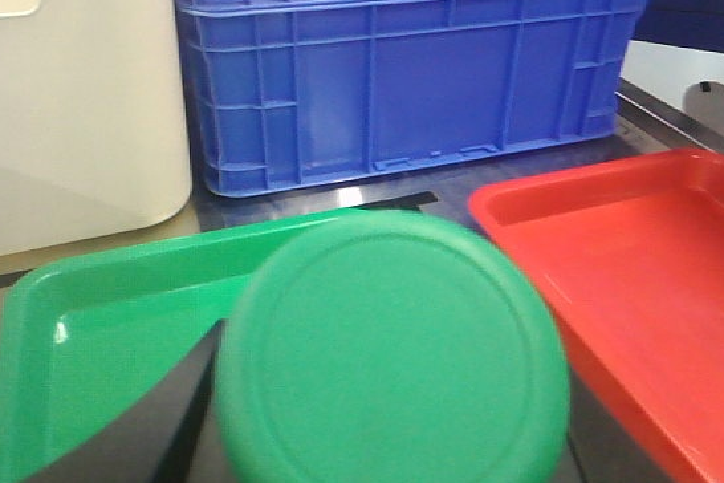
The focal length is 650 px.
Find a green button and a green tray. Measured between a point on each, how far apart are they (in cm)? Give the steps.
Green button: at (393, 378), depth ≈ 7.1 cm
Green tray: at (97, 325), depth ≈ 43.4 cm
Gap in the image plane ≈ 19.5 cm
Depth gap = 43.4 - 7.1 = 36.3 cm
Straight-line distance = √(gap in the image plane² + depth gap²) = √(19.5² + 36.3²) = 41.2 cm
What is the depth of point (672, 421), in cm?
34.4
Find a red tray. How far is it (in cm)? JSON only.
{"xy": [670, 262], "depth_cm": 50.7}
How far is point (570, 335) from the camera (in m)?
0.401
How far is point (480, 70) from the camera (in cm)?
58.4
